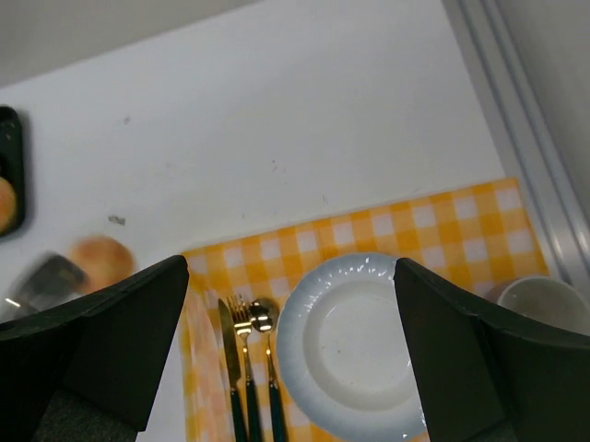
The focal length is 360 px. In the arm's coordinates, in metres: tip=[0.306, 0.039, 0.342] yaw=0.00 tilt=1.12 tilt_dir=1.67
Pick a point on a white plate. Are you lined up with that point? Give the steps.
White plate: pixel (343, 354)
Spot straight below the gripper: (353, 292)
Error right in the image ≈ -0.015 m
Error up in the image ≈ -0.074 m
Image right, in the arm's axes = (cos(yaw), sin(yaw)) = (cos(0.00), sin(0.00)) = (1.000, 0.000)
Image up, in the arm's axes = (-sin(yaw), cos(yaw)) = (0.000, 1.000)
Move = error right * image right + error up * image up = -0.015 * (1.000, 0.000) + (-0.074) * (0.000, 1.000) = (-0.015, -0.074) m
New position = tip + move = (0.306, 0.039) + (-0.015, -0.074) = (0.291, -0.035) m
Distance to move = sqrt((-0.015)^2 + (-0.074)^2) = 0.076 m
Lined up (within 0.02 m)? 0.076 >= 0.02, so no
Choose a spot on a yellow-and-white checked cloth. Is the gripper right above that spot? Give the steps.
Yellow-and-white checked cloth: pixel (470, 234)
Spot straight below the gripper: (353, 292)
Error right in the image ≈ 0.142 m
Error up in the image ≈ 0.067 m
Image right, in the arm's axes = (cos(yaw), sin(yaw)) = (cos(0.00), sin(0.00)) = (1.000, 0.000)
Image up, in the arm's axes = (-sin(yaw), cos(yaw)) = (0.000, 1.000)
Move = error right * image right + error up * image up = 0.142 * (1.000, 0.000) + 0.067 * (0.000, 1.000) = (0.142, 0.067) m
New position = tip + move = (0.306, 0.039) + (0.142, 0.067) = (0.448, 0.106) m
Distance to move = sqrt(0.142^2 + 0.067^2) = 0.157 m
Lined up (within 0.02 m)? 0.157 >= 0.02, so no
